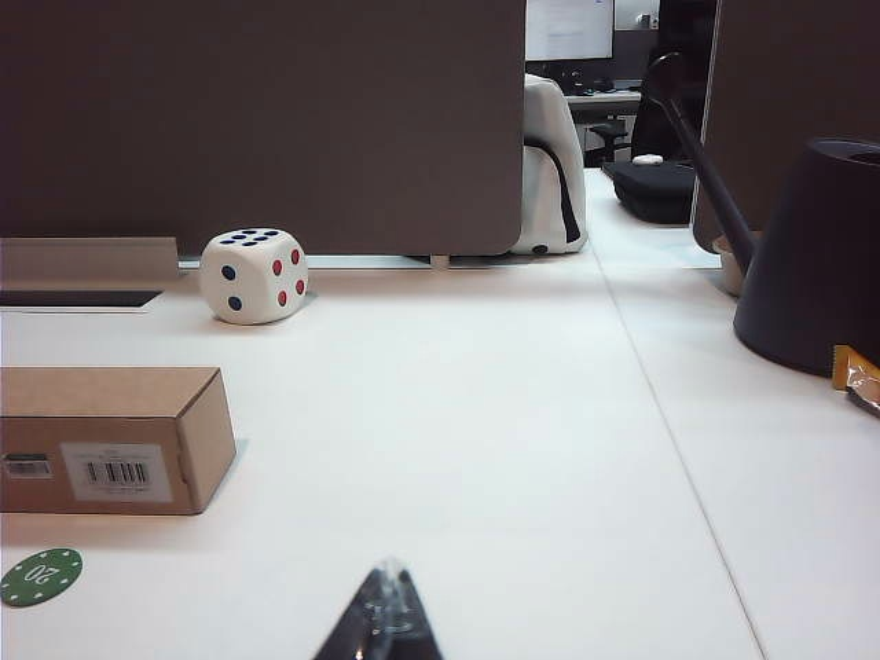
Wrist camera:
If air were blown at the brown cardboard box at [96, 439] from the photo's middle outward, which way would the brown cardboard box at [96, 439] be pushed, left or right? left
In a top-bottom mirrored copy of this photo, which side shows the white die at [255, 268], right or left? left
Of the two sideways gaps around the white die at [255, 268], is the gap to the left border the larger one? no
In a per-half count of items, which half's total, left or right, does the brown cardboard box at [96, 439] add to? left
